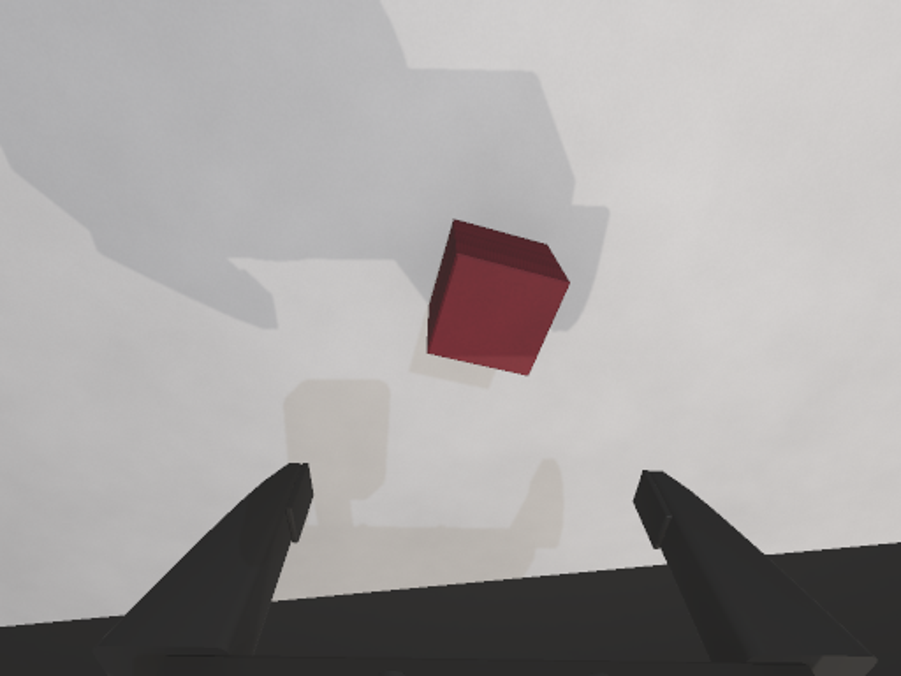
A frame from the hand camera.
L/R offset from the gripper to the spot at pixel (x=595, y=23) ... 2.9 centimetres to the right
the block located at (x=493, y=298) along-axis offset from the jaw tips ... 1.8 centimetres
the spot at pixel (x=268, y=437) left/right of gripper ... left
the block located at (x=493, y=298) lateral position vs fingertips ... 0.4 centimetres to the right
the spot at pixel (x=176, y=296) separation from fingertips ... 11.2 centimetres
